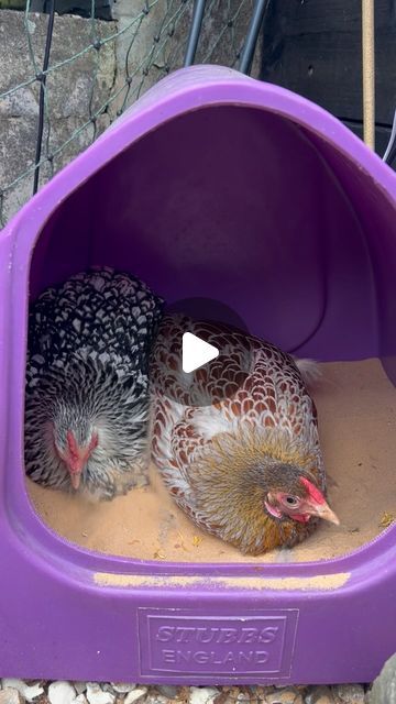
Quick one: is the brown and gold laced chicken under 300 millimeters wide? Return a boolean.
true

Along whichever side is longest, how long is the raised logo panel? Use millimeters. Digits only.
156

